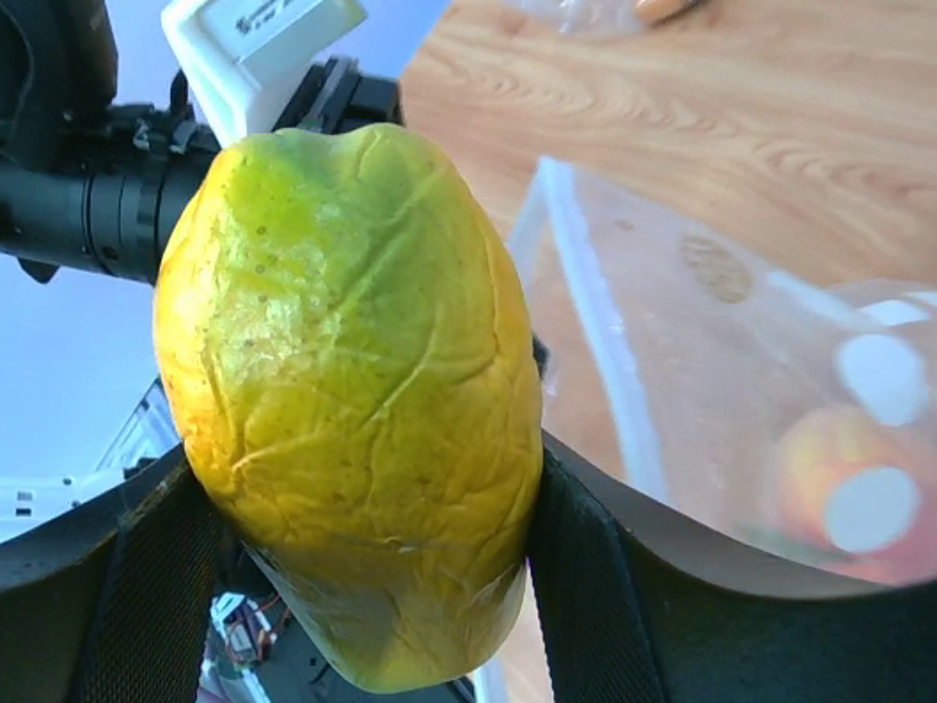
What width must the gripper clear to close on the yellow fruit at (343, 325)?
5.5 cm

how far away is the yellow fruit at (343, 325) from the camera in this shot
9.1 cm

